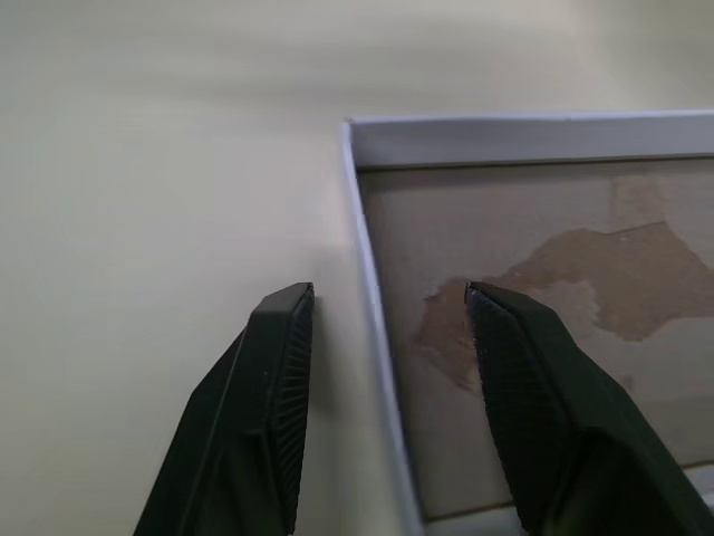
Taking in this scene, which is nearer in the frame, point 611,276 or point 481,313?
point 481,313

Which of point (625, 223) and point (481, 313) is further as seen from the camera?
point (625, 223)

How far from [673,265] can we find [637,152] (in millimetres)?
37

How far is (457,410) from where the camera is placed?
0.323ft

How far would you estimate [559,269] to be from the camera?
0.12 meters

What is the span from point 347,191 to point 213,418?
2.67 inches

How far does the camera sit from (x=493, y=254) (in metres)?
0.12

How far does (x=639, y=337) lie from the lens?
116mm

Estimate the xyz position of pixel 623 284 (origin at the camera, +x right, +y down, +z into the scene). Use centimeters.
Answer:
(7.6, 0.5, 12.2)

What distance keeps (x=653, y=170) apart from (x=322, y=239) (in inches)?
4.37

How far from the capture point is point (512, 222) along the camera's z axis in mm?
125

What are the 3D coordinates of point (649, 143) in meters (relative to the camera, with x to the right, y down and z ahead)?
(0.091, -0.038, 0.133)

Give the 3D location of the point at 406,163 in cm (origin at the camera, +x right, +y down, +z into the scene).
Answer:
(1.6, -3.0, 12.5)

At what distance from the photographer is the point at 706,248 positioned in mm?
130

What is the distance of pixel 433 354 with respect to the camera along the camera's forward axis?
104mm

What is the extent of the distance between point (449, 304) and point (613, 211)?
0.209 ft

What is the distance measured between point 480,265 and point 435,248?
0.042ft

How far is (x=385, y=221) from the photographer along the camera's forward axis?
118 mm

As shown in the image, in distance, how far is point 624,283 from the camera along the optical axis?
0.12m

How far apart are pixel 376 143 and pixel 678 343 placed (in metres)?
0.10

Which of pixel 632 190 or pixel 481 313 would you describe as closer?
pixel 481 313
